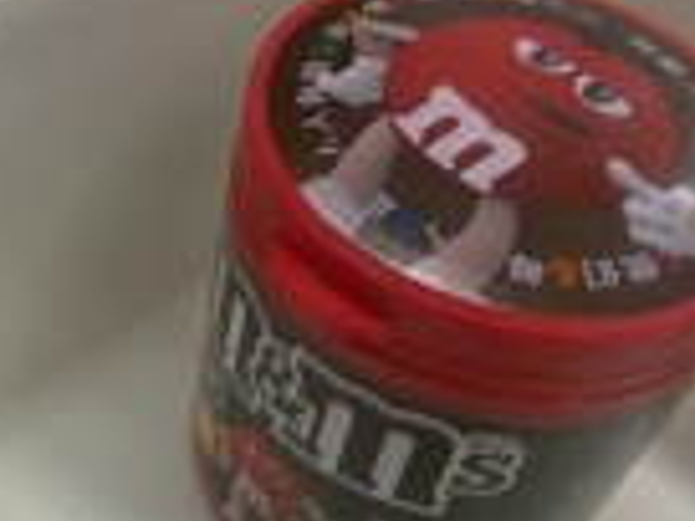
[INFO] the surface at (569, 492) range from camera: 0.14 m.
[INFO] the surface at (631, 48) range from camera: 0.15 m.
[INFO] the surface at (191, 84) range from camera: 0.17 m.
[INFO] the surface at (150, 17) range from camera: 0.15 m.
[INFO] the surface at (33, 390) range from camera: 0.18 m.
